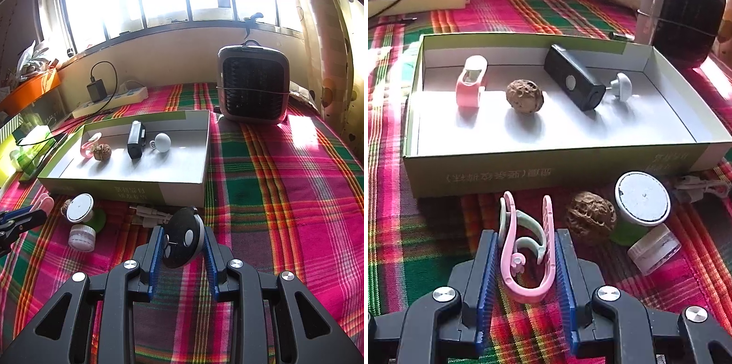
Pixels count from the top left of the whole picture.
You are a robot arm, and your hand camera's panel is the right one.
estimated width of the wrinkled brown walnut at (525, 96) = 2.7 cm.
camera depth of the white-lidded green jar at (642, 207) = 14.2 cm.
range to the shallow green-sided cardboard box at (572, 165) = 16.5 cm.
